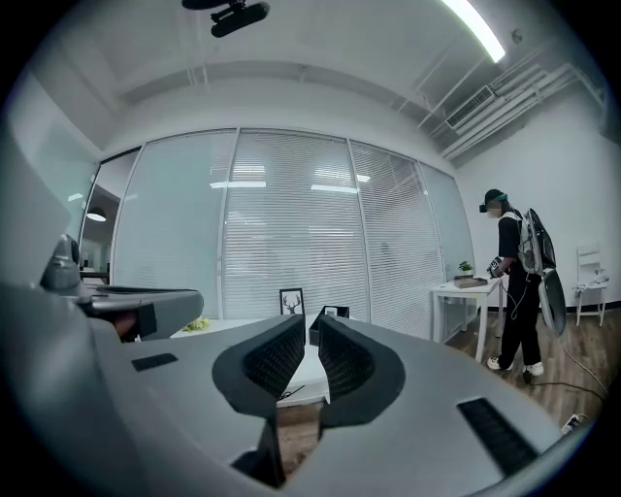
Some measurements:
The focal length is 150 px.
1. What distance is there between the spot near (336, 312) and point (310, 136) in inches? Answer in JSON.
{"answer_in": 60.4}
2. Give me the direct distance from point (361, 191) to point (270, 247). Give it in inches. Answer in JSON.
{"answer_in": 36.9}
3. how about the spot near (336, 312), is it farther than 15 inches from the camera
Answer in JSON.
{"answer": true}
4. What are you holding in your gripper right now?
I don't appear to be holding anything in my gripper.
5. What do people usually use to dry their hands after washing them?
A towel
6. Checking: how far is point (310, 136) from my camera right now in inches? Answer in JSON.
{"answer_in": 50.0}
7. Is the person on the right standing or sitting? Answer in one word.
Standing
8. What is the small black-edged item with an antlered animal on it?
It is a framed picture of a deer.
